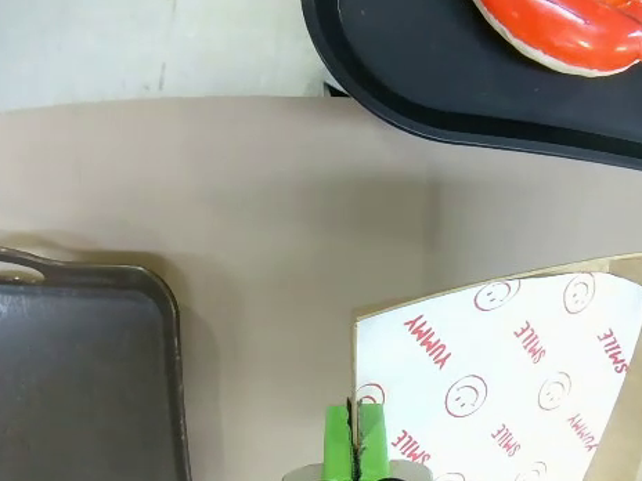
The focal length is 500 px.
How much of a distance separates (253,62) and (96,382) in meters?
0.236

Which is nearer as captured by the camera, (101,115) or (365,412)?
(365,412)

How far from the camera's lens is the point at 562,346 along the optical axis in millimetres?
148

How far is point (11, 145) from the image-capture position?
30.5 cm

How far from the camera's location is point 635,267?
0.504 feet

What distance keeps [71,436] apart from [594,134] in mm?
430

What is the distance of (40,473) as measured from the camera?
1.048ft

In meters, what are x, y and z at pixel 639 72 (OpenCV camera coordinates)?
(0.230, -0.129, 0.301)

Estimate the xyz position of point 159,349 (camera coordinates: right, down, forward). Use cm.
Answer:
(-10.6, 6.9, 31.1)

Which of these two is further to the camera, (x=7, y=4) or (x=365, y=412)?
(x=7, y=4)

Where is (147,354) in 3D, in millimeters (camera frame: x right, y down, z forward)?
(-115, 73, 312)

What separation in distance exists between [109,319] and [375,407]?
239mm

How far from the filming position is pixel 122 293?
0.308 metres

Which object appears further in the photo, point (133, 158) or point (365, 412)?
point (133, 158)

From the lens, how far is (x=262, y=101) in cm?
30.6

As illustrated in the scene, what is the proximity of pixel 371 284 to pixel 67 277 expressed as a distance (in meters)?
0.200

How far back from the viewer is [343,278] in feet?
1.027

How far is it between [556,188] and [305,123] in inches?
6.74

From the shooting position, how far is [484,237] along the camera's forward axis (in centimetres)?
31.2

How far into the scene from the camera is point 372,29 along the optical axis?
0.976ft

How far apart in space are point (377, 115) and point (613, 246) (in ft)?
0.624
